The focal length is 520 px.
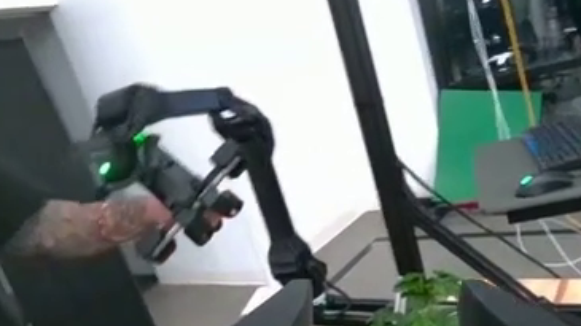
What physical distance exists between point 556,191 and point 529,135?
0.457m

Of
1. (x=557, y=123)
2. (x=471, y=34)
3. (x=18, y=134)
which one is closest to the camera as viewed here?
(x=557, y=123)

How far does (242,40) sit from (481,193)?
243.6cm

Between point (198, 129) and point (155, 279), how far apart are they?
1.514 meters

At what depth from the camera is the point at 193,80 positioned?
360.6cm

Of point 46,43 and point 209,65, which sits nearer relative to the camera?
point 209,65

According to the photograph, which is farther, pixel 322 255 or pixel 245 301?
pixel 322 255

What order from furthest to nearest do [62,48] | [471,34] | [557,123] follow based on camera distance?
[62,48]
[471,34]
[557,123]

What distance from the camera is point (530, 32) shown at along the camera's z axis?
3532 mm

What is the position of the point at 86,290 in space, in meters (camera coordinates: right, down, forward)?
(-0.971, 0.615, 2.533)

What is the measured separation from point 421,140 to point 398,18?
87.6 cm

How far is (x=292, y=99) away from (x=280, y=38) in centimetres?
37.5

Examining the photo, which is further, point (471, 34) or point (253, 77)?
point (471, 34)

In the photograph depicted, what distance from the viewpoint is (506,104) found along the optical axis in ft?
11.255

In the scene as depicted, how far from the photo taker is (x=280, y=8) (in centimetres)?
324.3

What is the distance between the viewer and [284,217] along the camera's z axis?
961 millimetres

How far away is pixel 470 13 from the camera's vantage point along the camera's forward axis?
3682 mm

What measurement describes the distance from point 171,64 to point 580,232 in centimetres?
280.9

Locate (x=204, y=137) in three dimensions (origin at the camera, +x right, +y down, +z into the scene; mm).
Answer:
(-560, -163, 3540)

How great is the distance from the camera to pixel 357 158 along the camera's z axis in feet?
11.237

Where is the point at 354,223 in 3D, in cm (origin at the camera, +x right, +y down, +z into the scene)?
(51.0, 47.9, 403.3)

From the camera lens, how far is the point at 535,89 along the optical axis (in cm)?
355.3

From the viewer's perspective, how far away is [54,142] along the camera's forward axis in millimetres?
2636
